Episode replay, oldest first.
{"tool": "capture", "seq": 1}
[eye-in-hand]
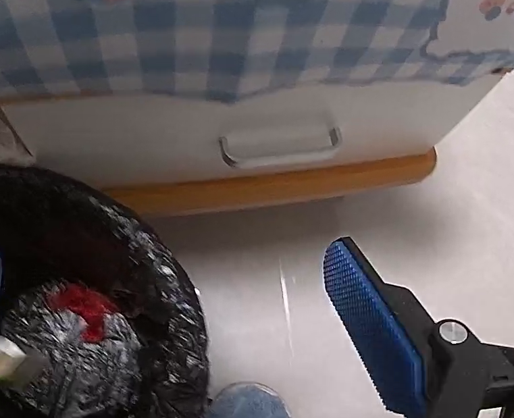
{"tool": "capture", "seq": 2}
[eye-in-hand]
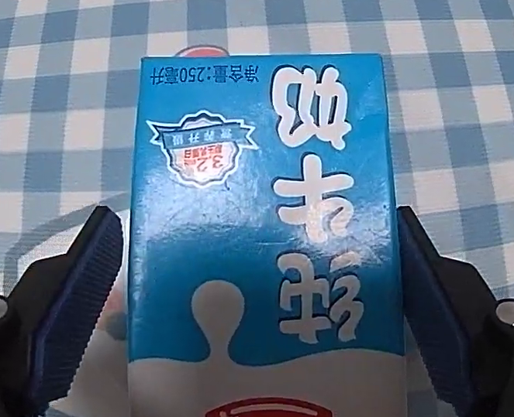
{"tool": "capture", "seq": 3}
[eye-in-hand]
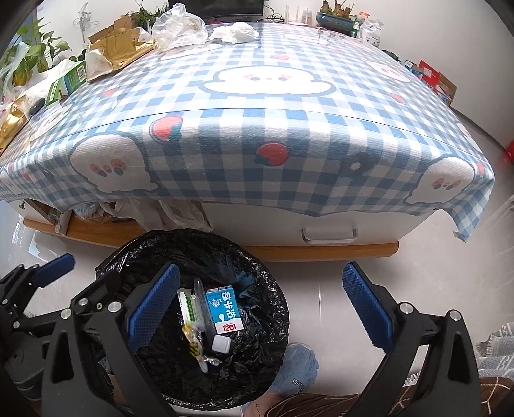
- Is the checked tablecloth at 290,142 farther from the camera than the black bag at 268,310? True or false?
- false
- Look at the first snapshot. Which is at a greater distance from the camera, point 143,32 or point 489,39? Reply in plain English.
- Probably point 489,39.
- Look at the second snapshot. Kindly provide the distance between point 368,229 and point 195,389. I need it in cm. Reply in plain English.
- About 5.4 cm.
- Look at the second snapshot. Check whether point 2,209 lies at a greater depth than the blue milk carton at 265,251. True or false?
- true
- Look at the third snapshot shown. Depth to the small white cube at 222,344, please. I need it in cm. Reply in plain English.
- 36.2 cm, roughly.
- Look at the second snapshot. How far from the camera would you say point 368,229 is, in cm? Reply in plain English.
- I'd say 10.8 cm.
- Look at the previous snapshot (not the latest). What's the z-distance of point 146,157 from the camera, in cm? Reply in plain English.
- Its depth is about 11.1 cm.
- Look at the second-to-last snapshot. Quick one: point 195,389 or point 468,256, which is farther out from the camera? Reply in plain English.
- It would be point 468,256.
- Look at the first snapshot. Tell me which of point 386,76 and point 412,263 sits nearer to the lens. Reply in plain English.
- It looks like point 386,76 is nearer.
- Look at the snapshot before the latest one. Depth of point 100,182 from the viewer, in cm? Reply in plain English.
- Roughly 15.6 cm.
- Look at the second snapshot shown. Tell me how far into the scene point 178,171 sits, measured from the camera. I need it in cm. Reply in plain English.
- Maybe 11.1 cm.
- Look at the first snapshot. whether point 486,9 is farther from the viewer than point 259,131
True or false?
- false
